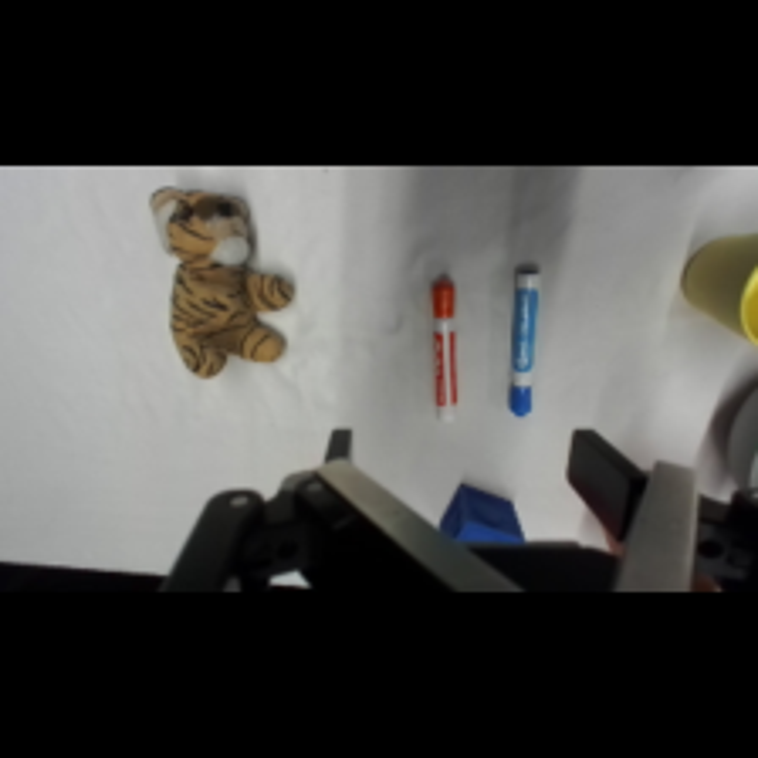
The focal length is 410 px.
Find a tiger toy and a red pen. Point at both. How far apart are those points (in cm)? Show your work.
Tiger toy: at (218, 279), depth: about 32.4 cm
Red pen: at (444, 343), depth: about 35.0 cm
Offset across the image: about 19.0 cm
Depth offset = 35.0 - 32.4 = 2.6 cm
Straight-line distance = sqrt(offset across the image^2 + depth offset^2) = sqrt(19.0^2 + 2.6^2) = 19.2 cm
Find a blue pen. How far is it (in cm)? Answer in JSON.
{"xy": [522, 340], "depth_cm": 34.4}
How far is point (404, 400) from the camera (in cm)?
38.8
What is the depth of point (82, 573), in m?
0.550
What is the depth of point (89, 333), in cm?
38.6
